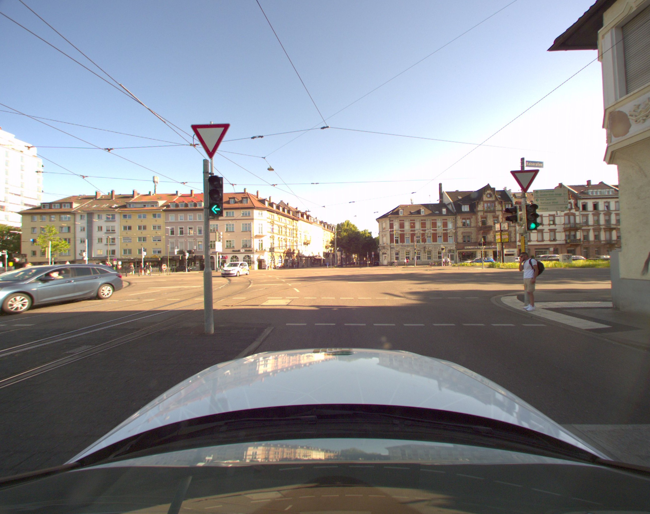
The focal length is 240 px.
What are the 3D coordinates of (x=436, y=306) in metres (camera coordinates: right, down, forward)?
(3.40, 1.59, 7.77)

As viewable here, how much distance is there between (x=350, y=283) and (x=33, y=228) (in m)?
84.2

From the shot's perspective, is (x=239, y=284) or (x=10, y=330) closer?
(x=10, y=330)

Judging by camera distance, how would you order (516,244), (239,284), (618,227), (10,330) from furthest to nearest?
1. (516,244)
2. (239,284)
3. (618,227)
4. (10,330)

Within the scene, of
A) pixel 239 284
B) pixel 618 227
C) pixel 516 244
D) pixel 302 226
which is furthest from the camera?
pixel 302 226

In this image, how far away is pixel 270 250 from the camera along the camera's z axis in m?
57.8

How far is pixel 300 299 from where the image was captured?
347 inches

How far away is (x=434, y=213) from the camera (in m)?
56.5

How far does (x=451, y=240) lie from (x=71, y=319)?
202ft

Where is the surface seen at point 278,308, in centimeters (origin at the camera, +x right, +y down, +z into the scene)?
(-152, 156, 726)

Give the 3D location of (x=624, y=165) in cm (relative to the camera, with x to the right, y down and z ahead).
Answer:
(733, -221, 605)

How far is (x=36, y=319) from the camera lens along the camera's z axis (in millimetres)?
6547

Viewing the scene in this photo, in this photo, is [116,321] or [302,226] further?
[302,226]

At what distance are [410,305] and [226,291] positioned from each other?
851 cm

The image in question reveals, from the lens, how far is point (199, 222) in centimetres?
5706

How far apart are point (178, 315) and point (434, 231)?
57425 millimetres

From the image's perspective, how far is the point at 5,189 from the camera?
240ft

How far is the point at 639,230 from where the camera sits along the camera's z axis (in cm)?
578

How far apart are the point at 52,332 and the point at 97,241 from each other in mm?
72525

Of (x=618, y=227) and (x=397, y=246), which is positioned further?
(x=397, y=246)

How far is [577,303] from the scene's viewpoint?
7247 mm

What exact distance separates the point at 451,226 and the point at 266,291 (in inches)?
2185

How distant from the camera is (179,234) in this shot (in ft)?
188
